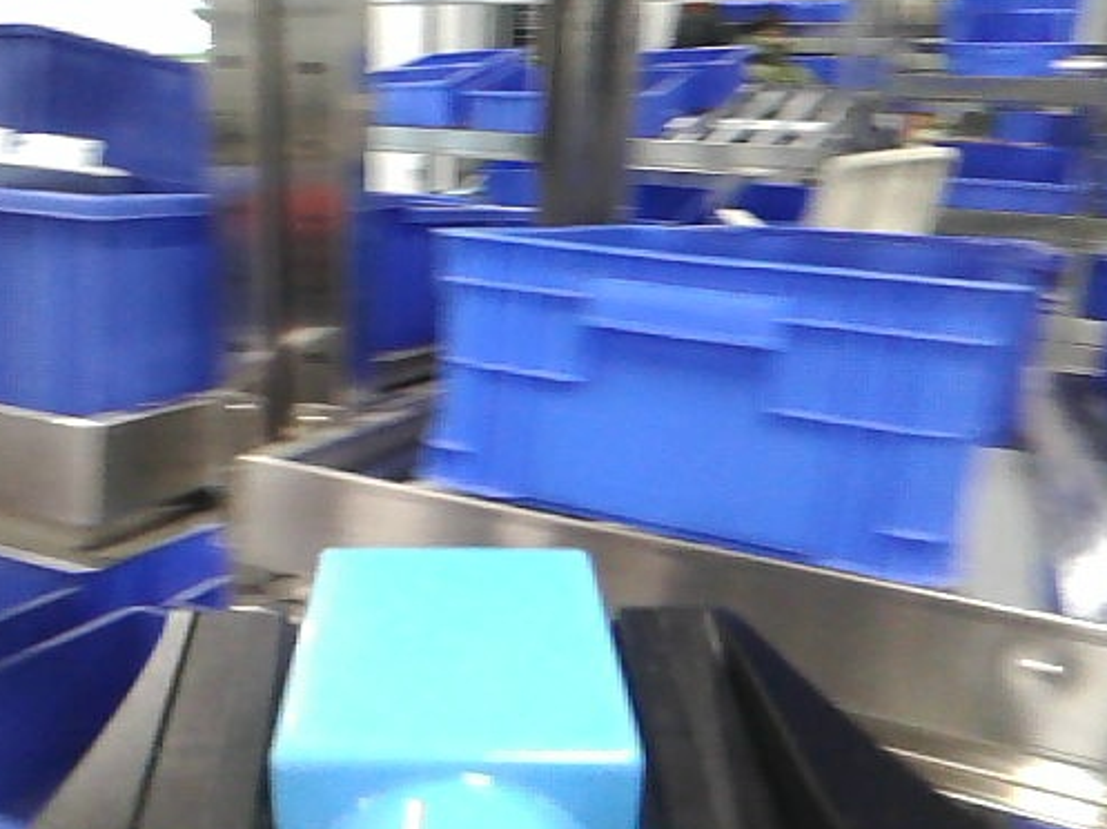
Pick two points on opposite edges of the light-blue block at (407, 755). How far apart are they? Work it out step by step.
True size ≈ 3.0 cm
Edge pixels: (272, 755), (642, 755)
Size in pixels = 642 - 272 = 370 px
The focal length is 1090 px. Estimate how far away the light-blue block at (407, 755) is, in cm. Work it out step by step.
Distance from the camera = focal length * true size / size in pixels = 1090 * 3.0 / 370 = 8.8 cm
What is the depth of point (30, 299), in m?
0.752
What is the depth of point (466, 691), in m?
0.095
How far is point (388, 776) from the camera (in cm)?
8.7
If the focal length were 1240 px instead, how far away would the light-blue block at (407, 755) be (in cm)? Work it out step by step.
Distance from the camera = focal length * true size / size in pixels = 1240 * 3.0 / 370 = 10.1 cm
